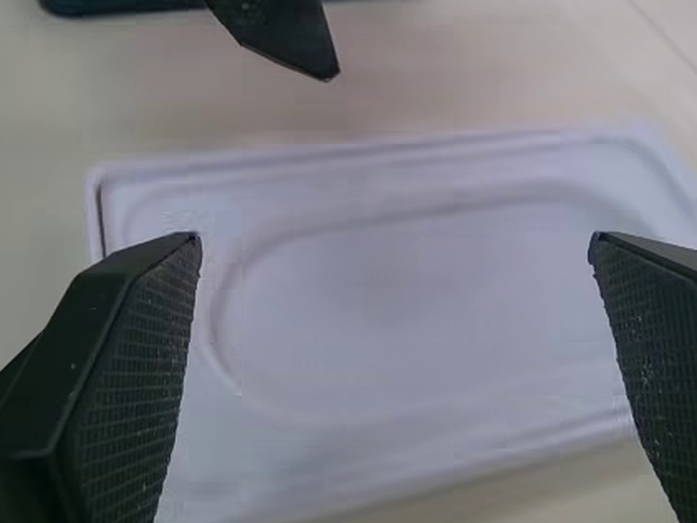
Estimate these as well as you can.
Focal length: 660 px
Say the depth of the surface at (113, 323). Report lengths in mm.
In camera coordinates, the surface at (113, 323) has a depth of 69mm.
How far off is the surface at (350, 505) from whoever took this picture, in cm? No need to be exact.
The distance between the lens and the surface at (350, 505) is 16cm.
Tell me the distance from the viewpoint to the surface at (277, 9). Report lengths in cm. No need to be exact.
In this image, the depth of the surface at (277, 9) is roughly 14cm.
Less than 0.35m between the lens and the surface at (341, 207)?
Yep.
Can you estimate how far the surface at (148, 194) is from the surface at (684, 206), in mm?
From the surface at (684, 206) to the surface at (148, 194) it is 191mm.
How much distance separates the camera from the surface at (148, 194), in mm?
The depth of the surface at (148, 194) is 190mm.
